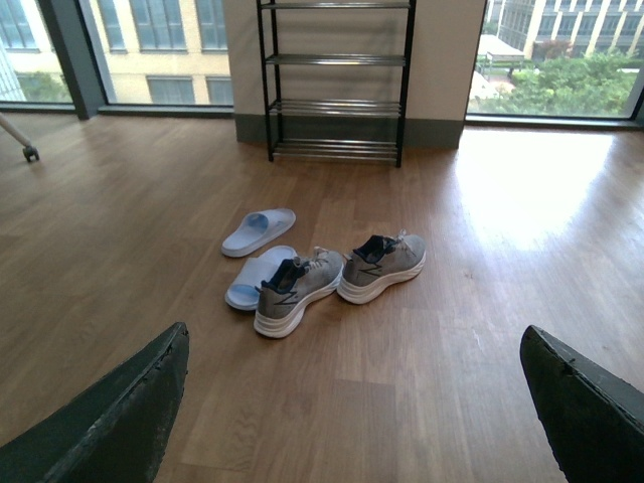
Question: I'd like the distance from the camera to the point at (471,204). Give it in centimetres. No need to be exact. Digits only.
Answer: 126

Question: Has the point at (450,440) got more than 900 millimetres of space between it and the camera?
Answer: No

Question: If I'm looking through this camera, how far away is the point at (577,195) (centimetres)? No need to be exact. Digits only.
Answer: 132

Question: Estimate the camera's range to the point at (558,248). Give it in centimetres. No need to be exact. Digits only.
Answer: 105

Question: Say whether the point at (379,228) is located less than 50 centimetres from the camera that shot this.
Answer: No

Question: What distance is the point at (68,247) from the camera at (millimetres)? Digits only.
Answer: 1042

